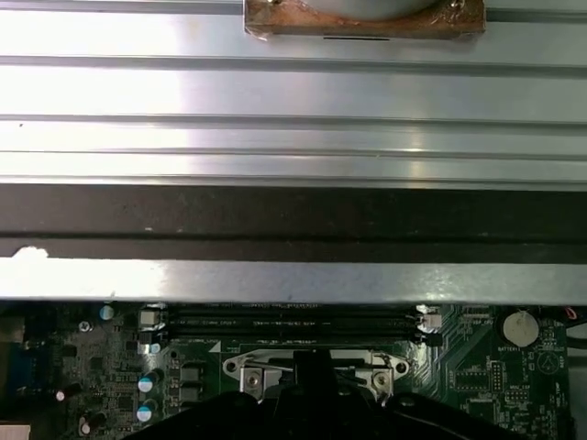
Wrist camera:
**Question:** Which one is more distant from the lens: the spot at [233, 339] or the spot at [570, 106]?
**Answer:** The spot at [570, 106], I'd say.

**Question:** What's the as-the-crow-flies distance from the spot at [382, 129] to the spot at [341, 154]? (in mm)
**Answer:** I'd say 32 mm.

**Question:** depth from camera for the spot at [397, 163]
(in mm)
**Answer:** 242 mm.

